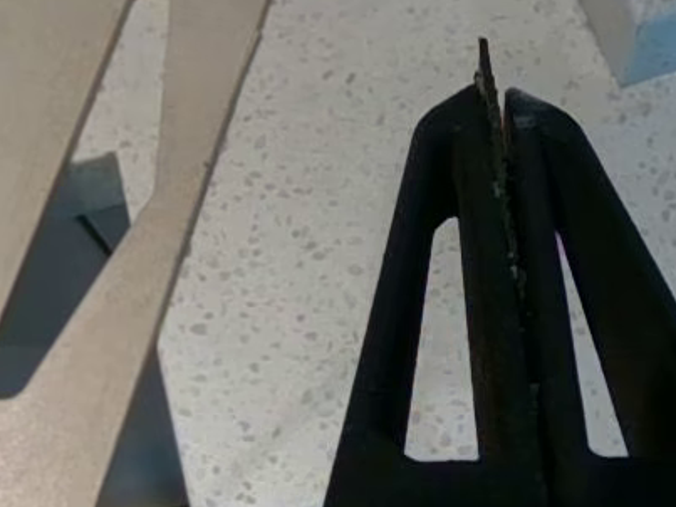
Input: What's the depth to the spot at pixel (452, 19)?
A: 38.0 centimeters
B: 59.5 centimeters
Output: A
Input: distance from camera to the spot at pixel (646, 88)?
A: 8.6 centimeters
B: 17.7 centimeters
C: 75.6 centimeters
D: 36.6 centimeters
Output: D
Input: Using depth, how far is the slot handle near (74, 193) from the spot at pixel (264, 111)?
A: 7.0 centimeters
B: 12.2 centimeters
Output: A
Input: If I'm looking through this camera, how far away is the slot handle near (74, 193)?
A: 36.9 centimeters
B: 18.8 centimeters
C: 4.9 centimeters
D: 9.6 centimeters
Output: A
